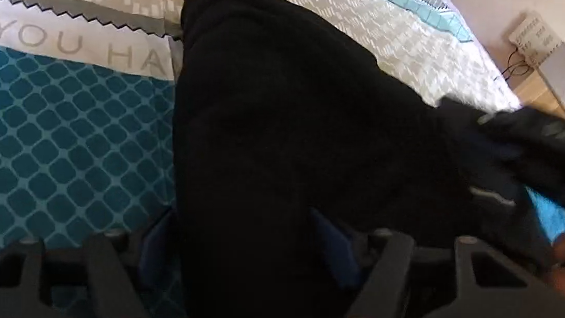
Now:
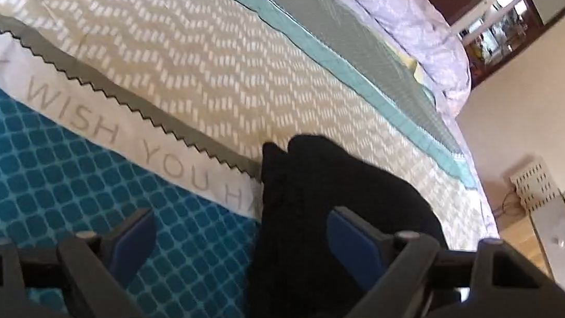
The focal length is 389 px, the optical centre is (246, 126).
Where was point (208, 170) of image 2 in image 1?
[86, 34]
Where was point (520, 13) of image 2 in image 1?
out of view
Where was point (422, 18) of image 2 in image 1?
out of view
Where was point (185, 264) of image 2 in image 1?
[45, 141]
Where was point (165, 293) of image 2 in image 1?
[14, 181]
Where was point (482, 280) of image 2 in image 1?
on the gripper
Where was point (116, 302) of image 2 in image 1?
on the gripper
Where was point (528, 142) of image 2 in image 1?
out of view
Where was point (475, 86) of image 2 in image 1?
out of view
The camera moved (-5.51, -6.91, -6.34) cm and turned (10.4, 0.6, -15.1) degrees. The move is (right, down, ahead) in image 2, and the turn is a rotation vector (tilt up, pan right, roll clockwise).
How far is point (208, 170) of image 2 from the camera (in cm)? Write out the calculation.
Same point in image 1: (86, 34)
Lens distortion: too large to triangulate
Depth ≈ 27.6 cm
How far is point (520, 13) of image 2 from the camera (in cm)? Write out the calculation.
Same point in image 1: out of view, so can't triangulate
Depth ≈ 253.6 cm
